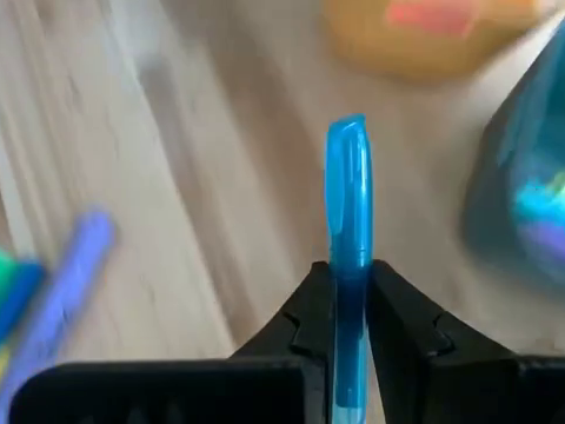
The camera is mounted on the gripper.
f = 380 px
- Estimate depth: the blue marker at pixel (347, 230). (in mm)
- It's about 94mm away.
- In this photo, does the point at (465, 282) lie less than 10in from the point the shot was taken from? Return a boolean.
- True
